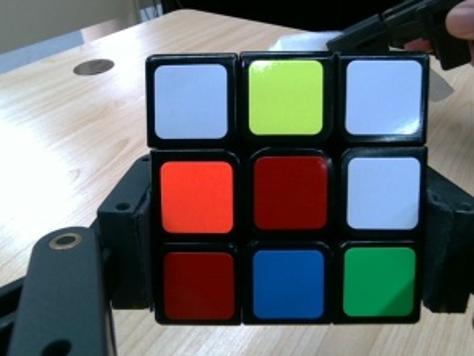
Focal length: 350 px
- the cube grip opening: 0.059 m.
